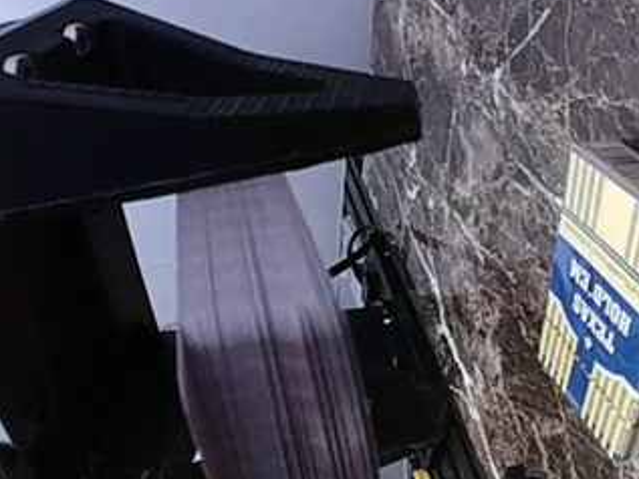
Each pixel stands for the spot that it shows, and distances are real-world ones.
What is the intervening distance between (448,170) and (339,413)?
338 mm

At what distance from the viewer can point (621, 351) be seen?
202 mm

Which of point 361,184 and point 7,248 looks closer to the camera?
point 7,248

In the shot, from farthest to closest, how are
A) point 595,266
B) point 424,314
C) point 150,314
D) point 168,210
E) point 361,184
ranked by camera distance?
point 168,210 > point 361,184 > point 424,314 > point 595,266 > point 150,314

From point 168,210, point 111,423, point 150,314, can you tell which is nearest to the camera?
point 111,423

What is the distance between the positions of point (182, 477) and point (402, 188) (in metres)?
0.391

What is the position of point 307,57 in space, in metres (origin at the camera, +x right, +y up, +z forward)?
(-0.011, 0.155, 0.573)

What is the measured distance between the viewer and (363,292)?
58.2cm

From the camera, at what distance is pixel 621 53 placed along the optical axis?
8.45 inches

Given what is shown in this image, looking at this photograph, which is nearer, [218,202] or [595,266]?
[218,202]

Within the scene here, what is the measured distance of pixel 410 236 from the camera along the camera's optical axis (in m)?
0.495

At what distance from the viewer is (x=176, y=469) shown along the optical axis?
0.133 metres

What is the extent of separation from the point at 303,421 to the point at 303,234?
0.024 meters

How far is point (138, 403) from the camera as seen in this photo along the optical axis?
0.512ft

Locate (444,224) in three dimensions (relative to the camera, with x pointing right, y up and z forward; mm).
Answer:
(76, 9, 418)

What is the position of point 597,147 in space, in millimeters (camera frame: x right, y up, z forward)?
(93, 29, 217)

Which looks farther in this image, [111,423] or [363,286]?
[363,286]

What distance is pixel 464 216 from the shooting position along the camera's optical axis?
383 mm

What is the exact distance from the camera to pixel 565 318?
0.238 metres

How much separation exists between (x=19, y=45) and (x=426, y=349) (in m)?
0.402

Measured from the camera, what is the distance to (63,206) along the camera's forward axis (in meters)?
0.096

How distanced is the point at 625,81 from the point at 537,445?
0.181 m

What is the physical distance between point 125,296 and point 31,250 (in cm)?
4.2
